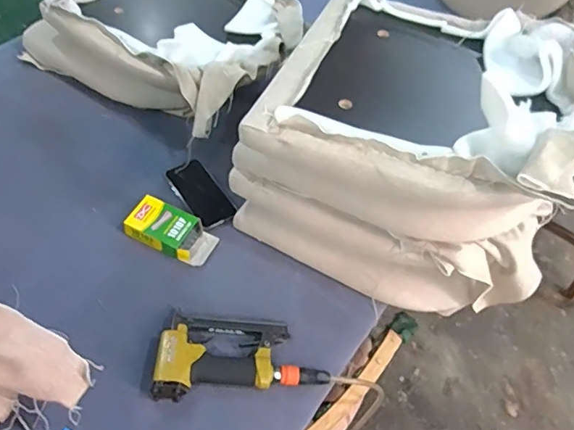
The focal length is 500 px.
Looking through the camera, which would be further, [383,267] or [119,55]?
[119,55]

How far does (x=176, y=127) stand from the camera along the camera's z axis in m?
1.049

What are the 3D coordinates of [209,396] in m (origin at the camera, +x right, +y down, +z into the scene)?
(-0.115, 0.263, 0.728)

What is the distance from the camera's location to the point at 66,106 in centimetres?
109.4

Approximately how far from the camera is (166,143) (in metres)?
1.037

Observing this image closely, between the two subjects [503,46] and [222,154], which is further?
[222,154]

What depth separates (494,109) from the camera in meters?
0.684

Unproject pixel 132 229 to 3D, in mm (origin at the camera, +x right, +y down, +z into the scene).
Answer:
(-270, 25, 859)

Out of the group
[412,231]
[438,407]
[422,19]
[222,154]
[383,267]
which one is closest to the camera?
[412,231]

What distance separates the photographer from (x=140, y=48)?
97.7 centimetres

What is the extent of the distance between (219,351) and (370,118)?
461 millimetres

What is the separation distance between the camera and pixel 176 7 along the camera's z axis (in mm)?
1109

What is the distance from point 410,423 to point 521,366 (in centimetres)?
44.9

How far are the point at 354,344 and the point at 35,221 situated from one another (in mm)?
617

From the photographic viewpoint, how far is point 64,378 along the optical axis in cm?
55.8

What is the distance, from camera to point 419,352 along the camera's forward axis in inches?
66.05

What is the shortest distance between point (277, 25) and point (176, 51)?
9.08 inches

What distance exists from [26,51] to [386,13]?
79.1 cm

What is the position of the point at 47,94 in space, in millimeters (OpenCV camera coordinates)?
(-551, -277, 1109)

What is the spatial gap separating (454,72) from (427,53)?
60 millimetres

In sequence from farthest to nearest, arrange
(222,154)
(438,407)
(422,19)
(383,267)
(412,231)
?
(438,407)
(222,154)
(422,19)
(383,267)
(412,231)

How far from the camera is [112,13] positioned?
108.1cm

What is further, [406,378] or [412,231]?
[406,378]
